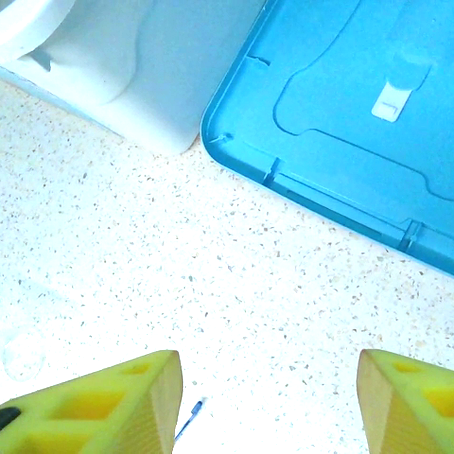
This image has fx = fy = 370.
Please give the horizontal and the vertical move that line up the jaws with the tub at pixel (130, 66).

6.8 centimeters left, 6.5 centimeters up

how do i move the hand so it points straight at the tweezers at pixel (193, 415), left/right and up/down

5.1 centimeters left, 15.6 centimeters down

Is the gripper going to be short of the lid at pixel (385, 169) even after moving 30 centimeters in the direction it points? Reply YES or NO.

NO

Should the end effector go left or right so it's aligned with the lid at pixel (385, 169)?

right

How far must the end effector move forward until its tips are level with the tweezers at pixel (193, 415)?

10.4 centimeters

